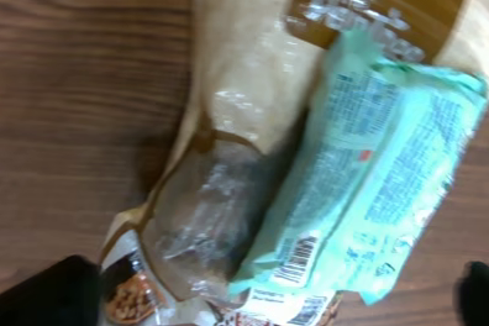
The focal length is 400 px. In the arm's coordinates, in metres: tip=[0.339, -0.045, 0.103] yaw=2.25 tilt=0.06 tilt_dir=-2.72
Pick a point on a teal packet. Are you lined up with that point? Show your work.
Teal packet: pixel (395, 110)
Going straight down, the gripper lands at: (271, 147)
Error right in the picture ~ 0.046 m
Error up in the picture ~ 0.019 m
Picture right, in the arm's axes = (cos(yaw), sin(yaw)) = (cos(2.25), sin(2.25)) = (-0.628, 0.778)
Picture up, in the arm's axes = (-sin(yaw), cos(yaw)) = (-0.778, -0.628)
Move = error right * picture right + error up * picture up = 0.046 * (-0.628, 0.778) + 0.019 * (-0.778, -0.628) = (-0.044, 0.024) m
New position = tip + move = (0.339, -0.045) + (-0.044, 0.024) = (0.295, -0.021) m
Distance to move = sqrt((-0.044)**2 + 0.024**2) = 0.050 m
Lined up (within 0.02 m)? 0.050 >= 0.02, so no
